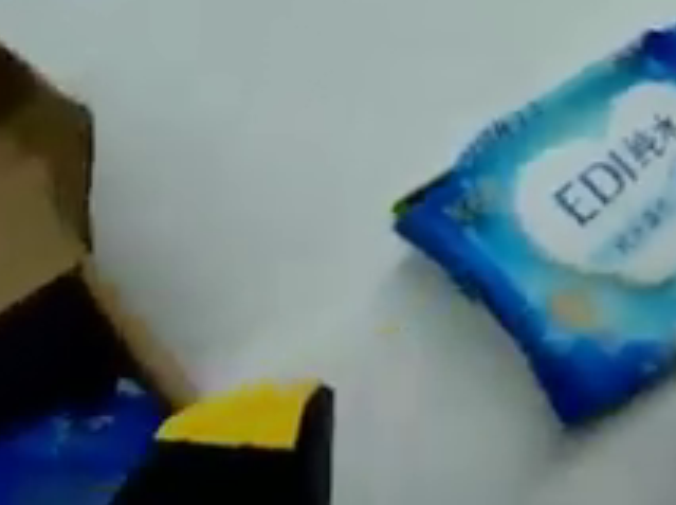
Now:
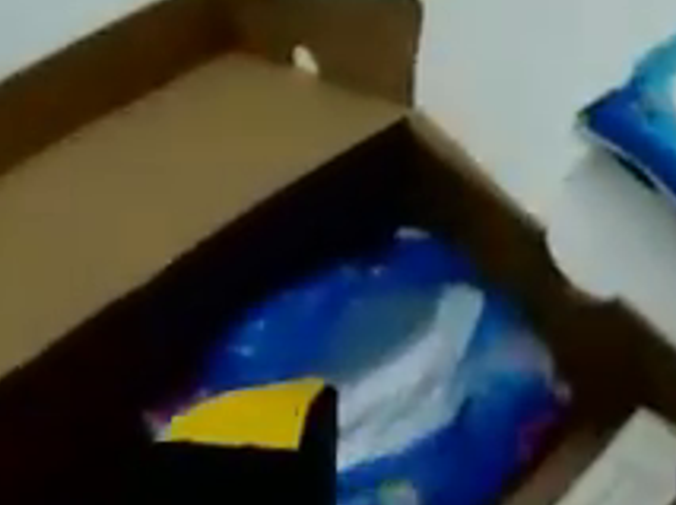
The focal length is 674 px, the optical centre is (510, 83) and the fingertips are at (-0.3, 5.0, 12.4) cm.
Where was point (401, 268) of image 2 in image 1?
[122, 425]
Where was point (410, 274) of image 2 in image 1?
[126, 437]
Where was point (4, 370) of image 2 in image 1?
out of view
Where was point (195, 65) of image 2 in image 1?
out of view
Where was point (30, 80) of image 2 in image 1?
out of view
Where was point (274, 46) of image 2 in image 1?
[25, 125]
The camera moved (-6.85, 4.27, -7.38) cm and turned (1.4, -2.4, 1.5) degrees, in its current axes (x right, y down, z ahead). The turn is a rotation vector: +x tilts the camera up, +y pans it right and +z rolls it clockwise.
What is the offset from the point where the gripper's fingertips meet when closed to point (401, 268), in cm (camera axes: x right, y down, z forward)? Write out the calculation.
In image 1: (122, 425)
Lens distortion: too large to triangulate
Estimated depth ≈ 22.6 cm
Right of the camera ≈ -3.8 cm
Down from the camera ≈ 6.4 cm
From the fingertips = (right, down, depth) - fingertips = (-3.8, 6.4, 22.6) - (-0.3, 5.0, 12.4) = (-3.5, 1.4, 10.2) cm
Between the fingers? no
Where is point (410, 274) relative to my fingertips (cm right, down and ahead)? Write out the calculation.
In image 1: (126, 437)
Lens distortion: too large to triangulate
Estimated depth ≈ 22.4 cm
Right of the camera ≈ -3.4 cm
Down from the camera ≈ 6.6 cm
From the fingertips = (right, down, depth) - fingertips = (-3.4, 6.6, 22.4) - (-0.3, 5.0, 12.4) = (-3.1, 1.6, 10.0) cm
Between the fingers? no
